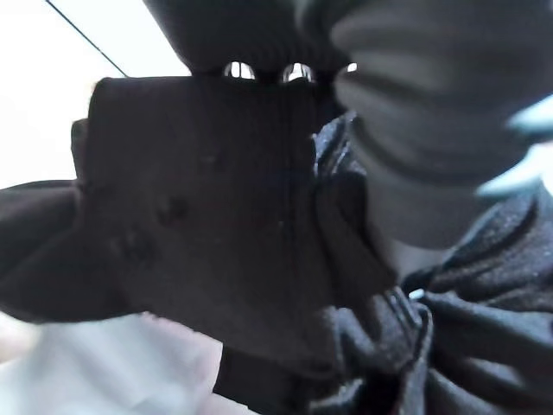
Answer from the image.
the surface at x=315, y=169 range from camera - 7.9 centimetres
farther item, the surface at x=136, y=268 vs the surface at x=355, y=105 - the surface at x=136, y=268
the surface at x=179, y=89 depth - 8.1 centimetres
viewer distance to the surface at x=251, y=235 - 7.8 centimetres
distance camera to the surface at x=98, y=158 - 8.1 centimetres
